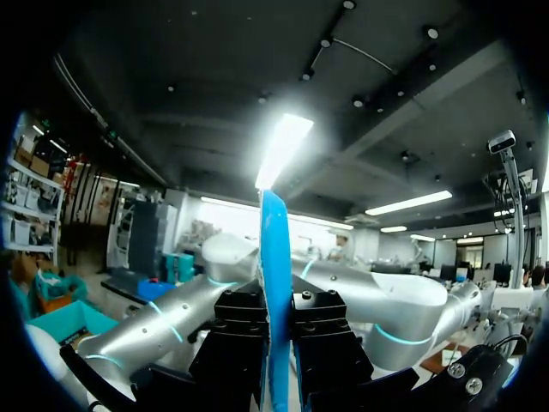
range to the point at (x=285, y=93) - 6.3 feet.
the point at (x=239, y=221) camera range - 18.0 feet.
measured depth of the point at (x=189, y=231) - 17.2 feet.
